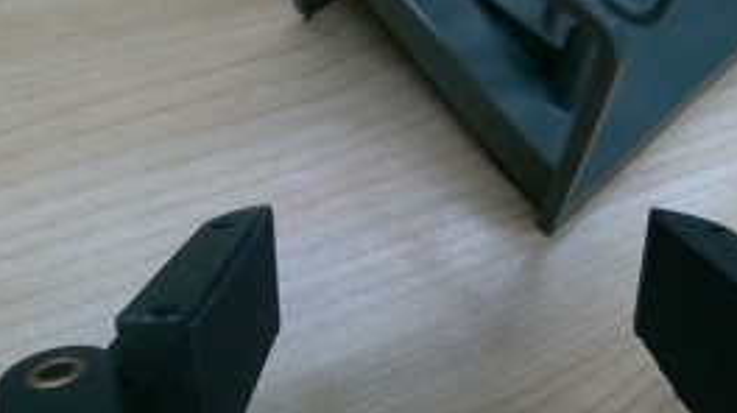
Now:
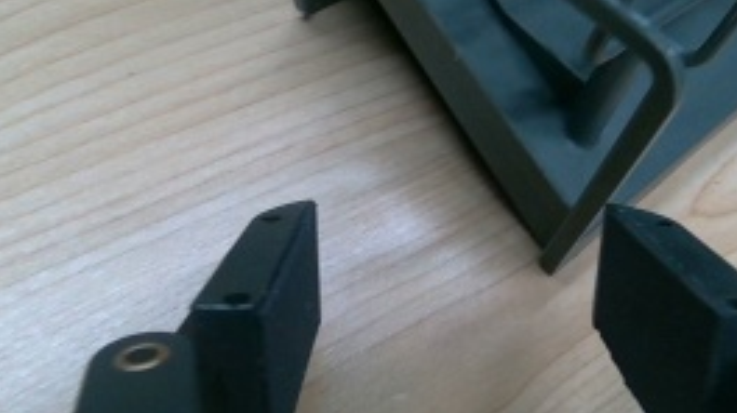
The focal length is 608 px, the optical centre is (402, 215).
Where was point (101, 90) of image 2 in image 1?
hidden
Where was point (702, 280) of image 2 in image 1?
on the gripper
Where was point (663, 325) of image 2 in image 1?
on the gripper
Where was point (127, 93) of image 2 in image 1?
hidden
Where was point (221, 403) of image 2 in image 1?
on the gripper
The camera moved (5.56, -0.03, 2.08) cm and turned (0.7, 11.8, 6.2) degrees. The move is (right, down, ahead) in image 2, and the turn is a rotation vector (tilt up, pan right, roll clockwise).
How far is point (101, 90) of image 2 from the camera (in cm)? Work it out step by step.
Same point in image 1: hidden, so can't triangulate
Depth by eye ~ 13.9 cm
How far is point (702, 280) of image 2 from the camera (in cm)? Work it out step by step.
Same point in image 1: it moves with the camera, so can't triangulate
Depth by eye ~ 7.3 cm
